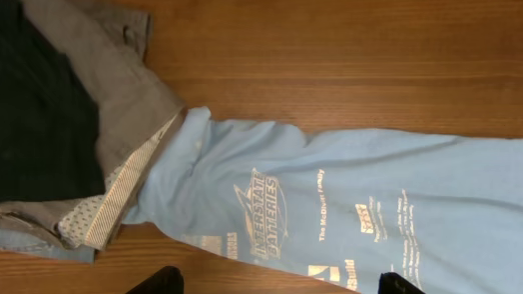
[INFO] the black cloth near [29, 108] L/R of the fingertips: left
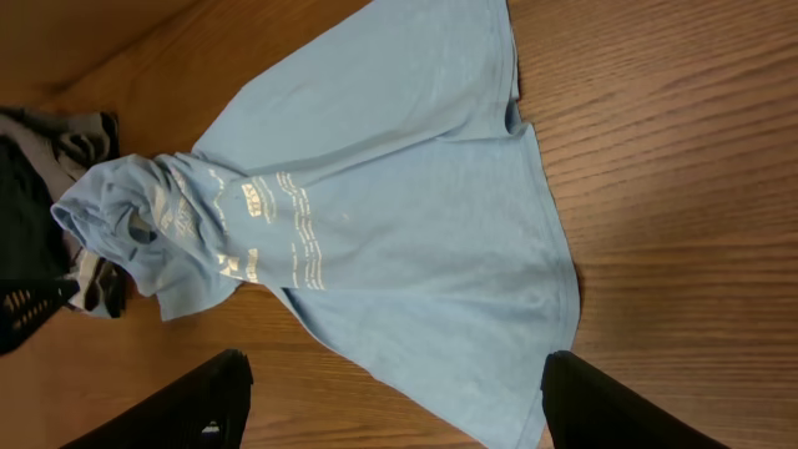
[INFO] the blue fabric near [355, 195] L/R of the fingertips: left
